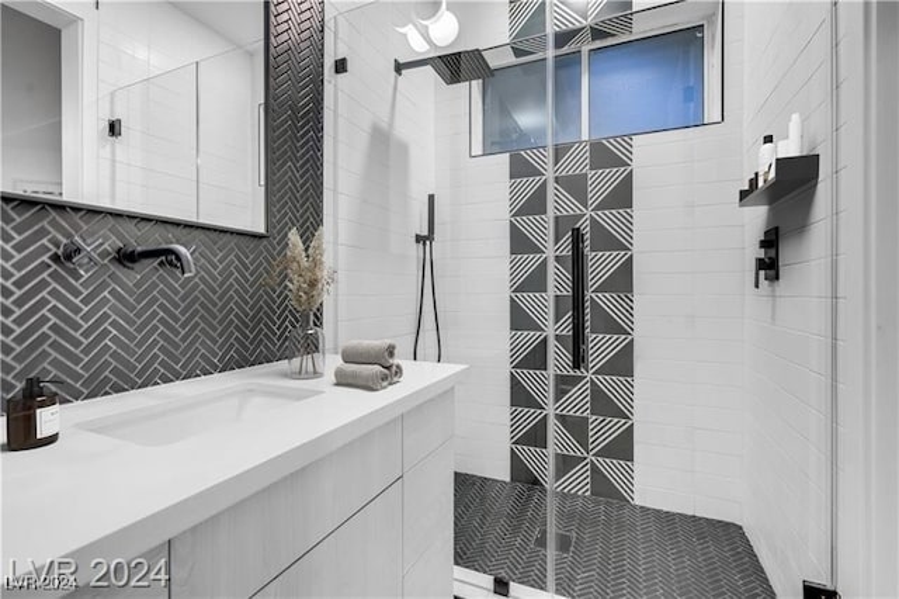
The distance between the lens and the clear glass vase seen at x=305, y=349 is 5.2 ft.
Ranking the spot at pixel x=368, y=103 and the rolled white towel seen at x=363, y=376 by depth, the farther comes out as the spot at pixel x=368, y=103.
Of the spot at pixel x=7, y=311 and the spot at pixel x=163, y=172, the one in front from the camera's view is the spot at pixel x=7, y=311.
Looking through the camera, the spot at pixel x=559, y=367 is about 7.6 ft away.
The distance of the clear glass vase seen at x=305, y=349 from the rolled white towel seen at x=363, y=376 is about 0.9 ft.
